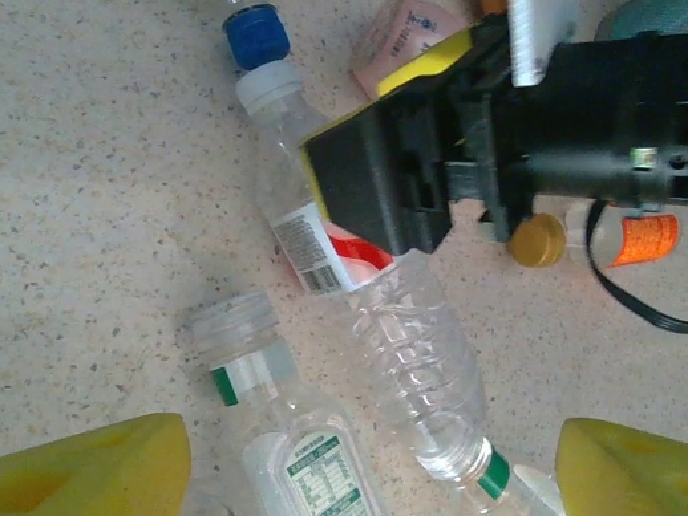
The 3D distance between the spot at pixel column 121, row 53 and the spot at pixel column 413, row 454 comes to 281 mm.
The depth of the spot at pixel column 121, row 53 is 270 mm.
The depth of the spot at pixel column 302, row 151 is 202 mm.
The extra depth of the spot at pixel column 498, row 455 over the spot at pixel column 144, row 243 is 50 mm.
Measured point to point, the spot at pixel column 303, row 434 and the spot at pixel column 498, row 455 are 145 mm apart.
